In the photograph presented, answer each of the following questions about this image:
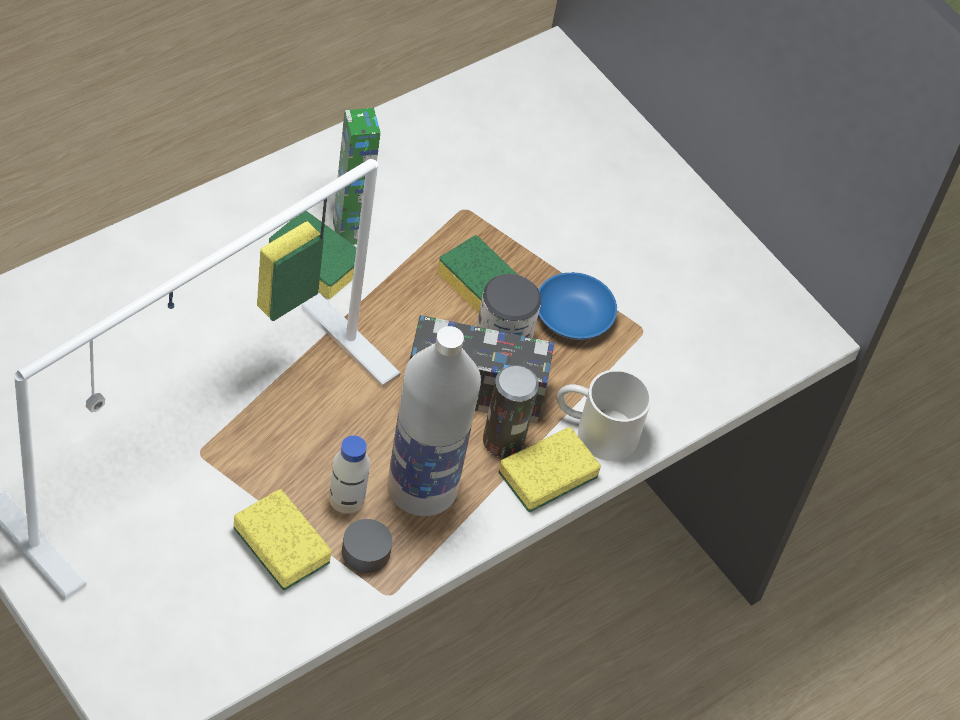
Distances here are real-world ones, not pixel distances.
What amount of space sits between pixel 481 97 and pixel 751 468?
696 mm

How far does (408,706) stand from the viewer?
128.77 inches

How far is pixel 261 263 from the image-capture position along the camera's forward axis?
2.55 m

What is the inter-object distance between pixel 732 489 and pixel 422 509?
82.7 cm

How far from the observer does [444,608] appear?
3.38 m

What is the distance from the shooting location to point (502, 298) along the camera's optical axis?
2.73m

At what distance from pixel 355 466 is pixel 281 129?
1453mm

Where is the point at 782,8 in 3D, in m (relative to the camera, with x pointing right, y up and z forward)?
(0.379, 0.440, 2.724)

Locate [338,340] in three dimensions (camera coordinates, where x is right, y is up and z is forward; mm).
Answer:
(-181, 25, 2788)

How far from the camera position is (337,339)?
2789mm

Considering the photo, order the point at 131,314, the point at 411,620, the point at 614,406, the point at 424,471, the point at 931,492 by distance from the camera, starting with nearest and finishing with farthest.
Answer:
1. the point at 131,314
2. the point at 424,471
3. the point at 614,406
4. the point at 411,620
5. the point at 931,492

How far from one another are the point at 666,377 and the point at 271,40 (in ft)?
4.89

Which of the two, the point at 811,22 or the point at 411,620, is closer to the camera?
the point at 811,22

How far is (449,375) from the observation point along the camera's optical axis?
245.6 centimetres

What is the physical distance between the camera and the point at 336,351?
279.0cm

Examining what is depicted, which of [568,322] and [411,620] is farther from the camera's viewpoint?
[411,620]

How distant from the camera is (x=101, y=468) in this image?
2.65 meters
